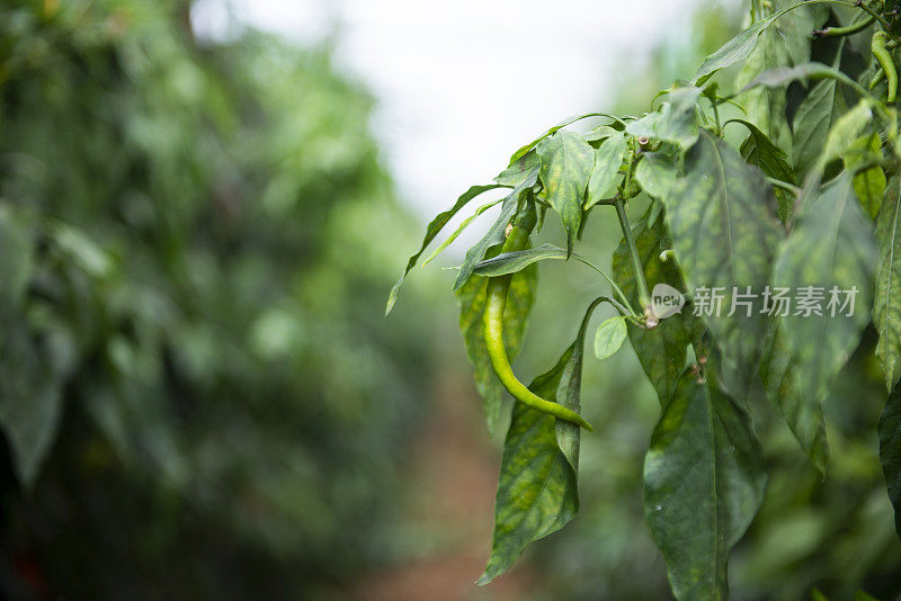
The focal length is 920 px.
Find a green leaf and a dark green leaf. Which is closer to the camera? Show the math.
Green leaf: at (538, 465), depth ≈ 46.5 cm
Dark green leaf: at (725, 247), depth ≈ 38.7 cm
Compare the depths: 38.7 < 46.5
Closer to the camera: dark green leaf
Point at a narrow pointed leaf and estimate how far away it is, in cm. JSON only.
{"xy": [434, 233], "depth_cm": 48.3}
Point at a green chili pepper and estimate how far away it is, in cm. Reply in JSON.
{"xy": [497, 329], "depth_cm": 46.4}
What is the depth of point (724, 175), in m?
0.399
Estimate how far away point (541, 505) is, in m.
0.456
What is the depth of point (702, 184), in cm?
39.6
